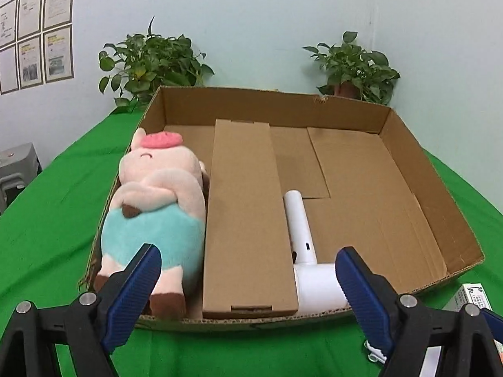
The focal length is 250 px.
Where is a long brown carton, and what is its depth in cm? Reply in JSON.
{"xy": [246, 222], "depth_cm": 23.4}
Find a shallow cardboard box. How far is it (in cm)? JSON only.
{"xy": [446, 222], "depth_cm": 29.0}
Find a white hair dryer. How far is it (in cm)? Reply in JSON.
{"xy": [307, 254], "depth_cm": 24.2}
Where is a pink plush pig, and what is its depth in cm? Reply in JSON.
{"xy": [156, 205], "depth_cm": 20.1}
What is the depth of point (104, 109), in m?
1.190
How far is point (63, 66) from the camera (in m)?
1.027
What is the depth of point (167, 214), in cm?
19.9
